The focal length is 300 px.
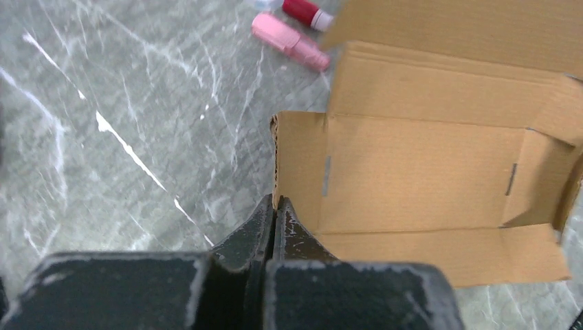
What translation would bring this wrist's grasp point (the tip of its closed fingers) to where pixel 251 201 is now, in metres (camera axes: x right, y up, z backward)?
(-0.029, -0.014, -0.117)

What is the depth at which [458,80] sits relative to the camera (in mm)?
209

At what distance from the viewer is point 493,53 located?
0.638 feet

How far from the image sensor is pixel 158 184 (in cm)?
26.5

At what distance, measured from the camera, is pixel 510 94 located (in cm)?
22.3

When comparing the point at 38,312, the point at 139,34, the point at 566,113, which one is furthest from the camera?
the point at 139,34

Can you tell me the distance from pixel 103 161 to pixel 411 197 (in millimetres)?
271

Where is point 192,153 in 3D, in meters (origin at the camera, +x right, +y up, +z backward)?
(-0.090, 0.012, -0.272)

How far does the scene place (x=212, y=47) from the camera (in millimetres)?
297

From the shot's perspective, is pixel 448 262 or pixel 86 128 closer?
pixel 448 262

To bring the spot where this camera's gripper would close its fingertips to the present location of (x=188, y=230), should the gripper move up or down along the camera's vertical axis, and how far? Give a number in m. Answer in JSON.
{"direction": "down", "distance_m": 0.038}

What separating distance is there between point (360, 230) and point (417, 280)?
0.698ft

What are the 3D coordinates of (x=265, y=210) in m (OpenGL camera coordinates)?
(-0.010, -0.017, -0.120)

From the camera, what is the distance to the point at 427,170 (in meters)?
0.241

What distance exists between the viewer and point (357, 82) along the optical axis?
8.03 inches

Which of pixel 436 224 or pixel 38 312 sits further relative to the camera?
pixel 436 224

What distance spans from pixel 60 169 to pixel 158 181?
3.50 inches

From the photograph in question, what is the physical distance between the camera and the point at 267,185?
27.0cm

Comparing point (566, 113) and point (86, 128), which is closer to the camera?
point (566, 113)

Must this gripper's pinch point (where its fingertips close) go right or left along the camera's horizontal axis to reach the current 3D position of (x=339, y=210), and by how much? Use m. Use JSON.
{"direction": "right", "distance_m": 0.044}

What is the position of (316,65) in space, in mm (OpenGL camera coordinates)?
(25, 99, -289)

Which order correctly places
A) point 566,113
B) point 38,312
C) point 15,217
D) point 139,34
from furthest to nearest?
point 139,34 > point 15,217 > point 566,113 > point 38,312

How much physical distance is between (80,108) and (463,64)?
325mm

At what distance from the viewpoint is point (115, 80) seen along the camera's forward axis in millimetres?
284

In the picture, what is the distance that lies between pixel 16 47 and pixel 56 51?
3.7 centimetres

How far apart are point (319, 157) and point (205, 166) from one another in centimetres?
11.1

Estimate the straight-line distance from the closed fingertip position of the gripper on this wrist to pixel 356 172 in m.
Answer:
0.100
